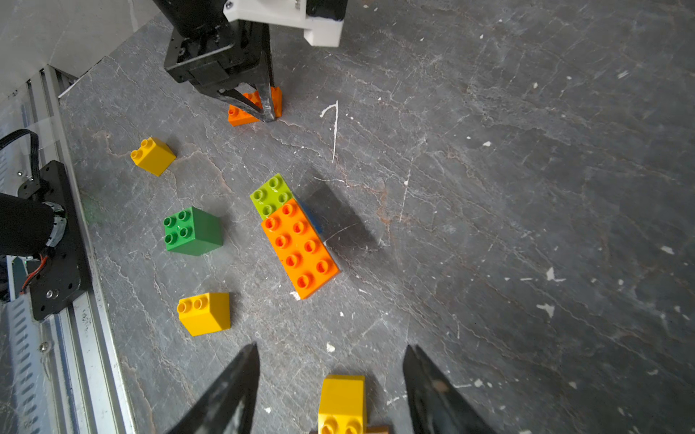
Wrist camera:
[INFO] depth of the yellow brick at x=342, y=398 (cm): 17.9
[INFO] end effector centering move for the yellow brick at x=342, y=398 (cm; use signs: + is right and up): +0.5, -10.3
